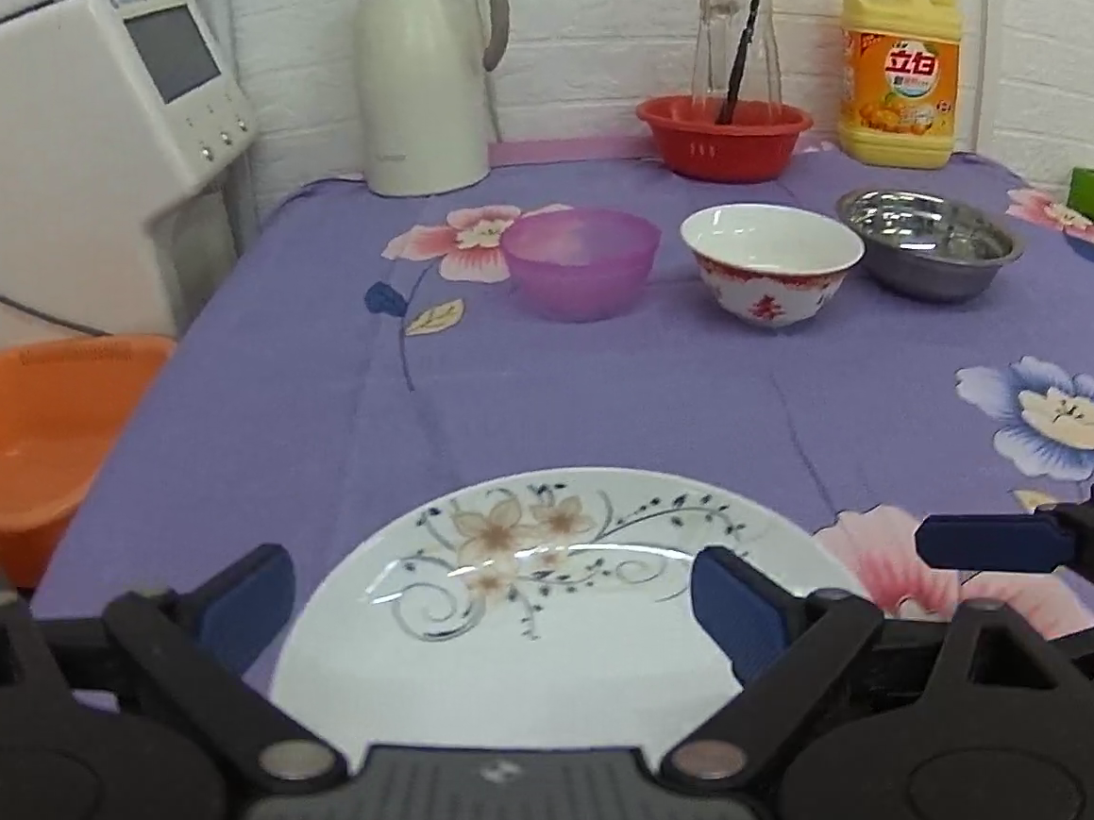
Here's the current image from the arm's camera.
Question: Is a small rightward camera yaw a good way to centre the white appliance at <58, 155>?
Answer: no

Question: Gust hitting the white appliance at <58, 155> on its outward-facing side: would it move right or left in the photo?
Answer: right

Question: Which side edge of the image is the steel bowl at <912, 257> not close to, left or right?
Answer: left

